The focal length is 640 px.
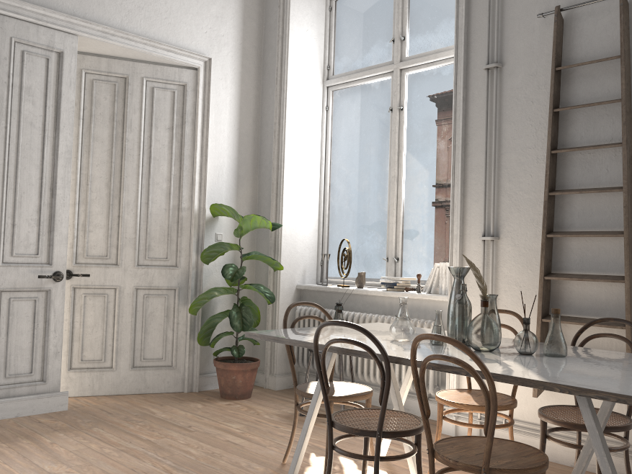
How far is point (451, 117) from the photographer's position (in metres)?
5.15

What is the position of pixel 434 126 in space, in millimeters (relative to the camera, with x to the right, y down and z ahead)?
(979, -911, 5259)

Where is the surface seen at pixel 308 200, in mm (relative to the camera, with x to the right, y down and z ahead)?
(-68, -343, 6013)

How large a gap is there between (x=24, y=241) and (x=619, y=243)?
3.95 meters

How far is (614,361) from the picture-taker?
2.77 m

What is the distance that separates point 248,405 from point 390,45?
3.30 metres

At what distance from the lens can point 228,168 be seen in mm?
5807

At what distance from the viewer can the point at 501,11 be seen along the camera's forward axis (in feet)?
14.1

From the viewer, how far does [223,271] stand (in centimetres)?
517

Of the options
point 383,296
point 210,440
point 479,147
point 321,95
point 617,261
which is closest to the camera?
point 617,261

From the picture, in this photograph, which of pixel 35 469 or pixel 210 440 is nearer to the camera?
pixel 35 469

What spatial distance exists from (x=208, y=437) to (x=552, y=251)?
8.14ft

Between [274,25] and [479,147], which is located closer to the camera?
[479,147]

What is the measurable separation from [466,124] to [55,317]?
3.29 m

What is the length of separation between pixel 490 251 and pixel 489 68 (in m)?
1.24

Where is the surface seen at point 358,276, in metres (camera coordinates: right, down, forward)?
(0.36, 0.34, 5.47)

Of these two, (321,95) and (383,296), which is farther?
(321,95)

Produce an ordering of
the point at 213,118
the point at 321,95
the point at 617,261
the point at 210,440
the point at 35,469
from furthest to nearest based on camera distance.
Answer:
1. the point at 321,95
2. the point at 213,118
3. the point at 210,440
4. the point at 617,261
5. the point at 35,469

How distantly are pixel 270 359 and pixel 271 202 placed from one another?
4.67 ft

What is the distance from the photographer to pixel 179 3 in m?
5.44

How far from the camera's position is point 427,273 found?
206 inches

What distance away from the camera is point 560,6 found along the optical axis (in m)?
3.94

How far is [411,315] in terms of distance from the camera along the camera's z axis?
504cm
